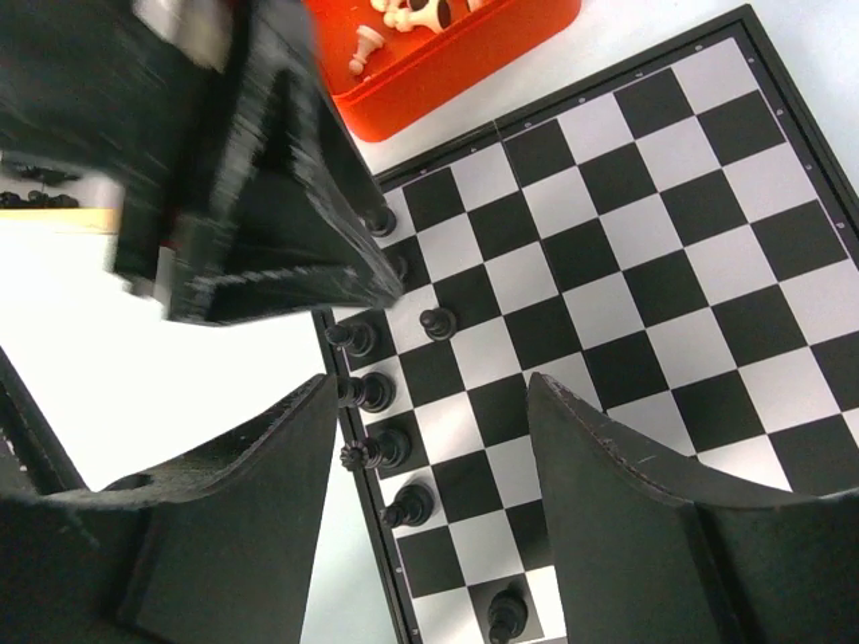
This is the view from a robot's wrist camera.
**Across the image, toward the black pawn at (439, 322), which way does the board at (639, 240) need to go? Left or right?
A) right
B) left**
B)

**How should the gripper move laterally to back off from the black chessman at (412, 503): to the right or to the left?
A) left
B) right**
B)

**Image-space vertical direction of the black chessman relative to the board at (639, 240): up or down?
A) down
B) up**
A)

**In image coordinates, must the black chessman move up or down to reach the black pawn?
A) up
B) down**
A)

